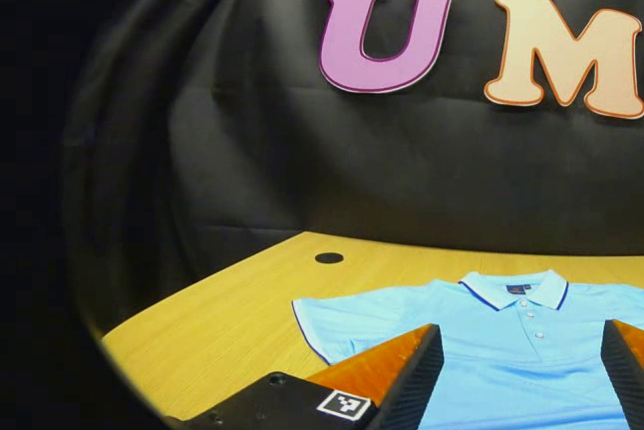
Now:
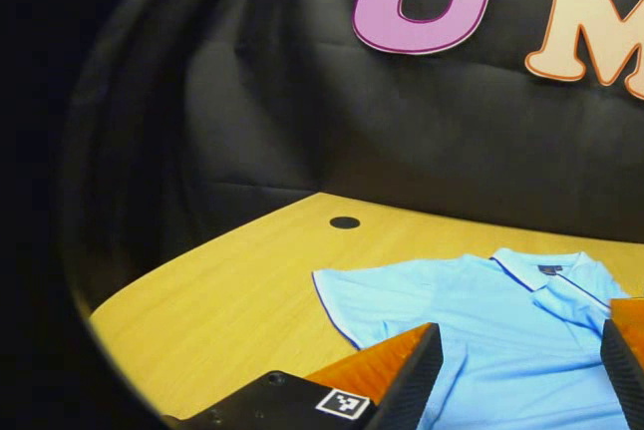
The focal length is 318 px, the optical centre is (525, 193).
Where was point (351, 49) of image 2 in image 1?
[321, 91]
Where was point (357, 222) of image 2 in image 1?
[341, 257]
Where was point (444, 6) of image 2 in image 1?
[403, 42]
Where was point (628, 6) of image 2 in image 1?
[581, 24]
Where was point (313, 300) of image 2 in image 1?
[296, 326]
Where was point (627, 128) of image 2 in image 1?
[591, 144]
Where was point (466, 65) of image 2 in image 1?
[430, 98]
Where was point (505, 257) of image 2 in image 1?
[473, 281]
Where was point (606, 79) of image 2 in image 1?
[565, 99]
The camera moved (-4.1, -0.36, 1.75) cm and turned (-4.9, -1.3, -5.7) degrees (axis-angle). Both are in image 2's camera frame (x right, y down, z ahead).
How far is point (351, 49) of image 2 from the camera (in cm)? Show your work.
Same point in image 1: (321, 91)
Lens distortion: too large to triangulate
Estimated depth: about 51.6 cm
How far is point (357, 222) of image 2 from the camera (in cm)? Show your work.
Same point in image 1: (341, 257)
Lens distortion: too large to triangulate
Estimated depth: about 47.6 cm
